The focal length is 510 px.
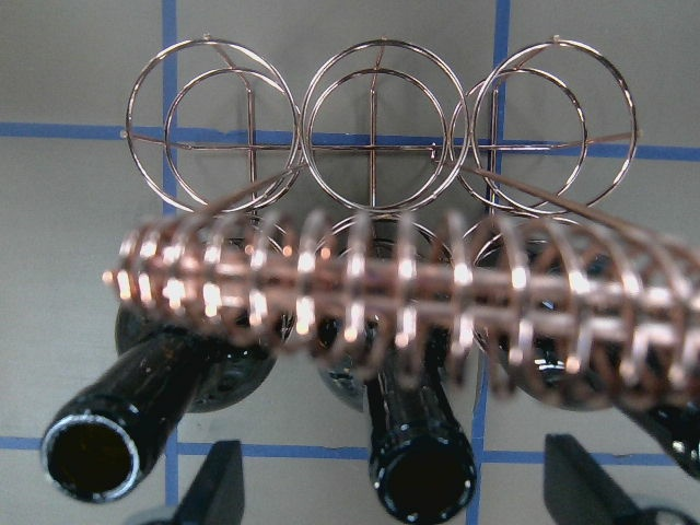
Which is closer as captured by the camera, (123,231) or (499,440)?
(123,231)

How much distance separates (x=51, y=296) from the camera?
37.4 cm

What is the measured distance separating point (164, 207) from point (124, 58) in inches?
4.21

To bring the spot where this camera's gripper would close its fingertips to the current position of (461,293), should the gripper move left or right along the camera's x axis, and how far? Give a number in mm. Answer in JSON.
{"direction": "right", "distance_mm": 22}

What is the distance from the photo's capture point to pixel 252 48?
1.163 ft

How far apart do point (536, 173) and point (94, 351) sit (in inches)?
13.92

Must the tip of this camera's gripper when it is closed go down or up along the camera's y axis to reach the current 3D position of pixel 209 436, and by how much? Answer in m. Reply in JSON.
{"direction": "down", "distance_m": 0.077}

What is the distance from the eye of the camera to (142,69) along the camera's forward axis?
35.5cm

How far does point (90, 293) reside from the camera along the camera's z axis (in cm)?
37.4

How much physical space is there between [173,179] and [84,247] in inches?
3.27

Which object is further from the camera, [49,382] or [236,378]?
[49,382]

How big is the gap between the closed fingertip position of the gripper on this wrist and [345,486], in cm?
26.4

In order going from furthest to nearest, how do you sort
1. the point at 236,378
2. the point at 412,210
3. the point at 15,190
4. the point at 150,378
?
the point at 15,190, the point at 412,210, the point at 236,378, the point at 150,378

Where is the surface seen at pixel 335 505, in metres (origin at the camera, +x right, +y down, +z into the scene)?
(-0.017, 0.194, 0.397)

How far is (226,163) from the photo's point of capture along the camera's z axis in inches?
14.31

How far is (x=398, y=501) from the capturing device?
142mm

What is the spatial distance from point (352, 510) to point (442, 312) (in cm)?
30.0

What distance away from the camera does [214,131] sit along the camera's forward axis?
36.0cm

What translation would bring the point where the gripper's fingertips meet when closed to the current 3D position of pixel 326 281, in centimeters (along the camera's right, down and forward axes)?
(-2.0, -5.3, 0.1)

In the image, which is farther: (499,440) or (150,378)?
(499,440)

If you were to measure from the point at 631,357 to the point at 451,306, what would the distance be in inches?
2.17

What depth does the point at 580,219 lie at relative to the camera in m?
0.371

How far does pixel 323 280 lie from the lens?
0.528ft

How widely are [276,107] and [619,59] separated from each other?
0.247 metres

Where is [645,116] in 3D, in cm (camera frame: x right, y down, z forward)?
(20.9, -10.3, 36.3)

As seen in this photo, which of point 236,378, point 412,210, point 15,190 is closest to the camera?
point 236,378

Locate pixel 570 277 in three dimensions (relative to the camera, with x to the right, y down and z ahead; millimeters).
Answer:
(66, 6, 157)
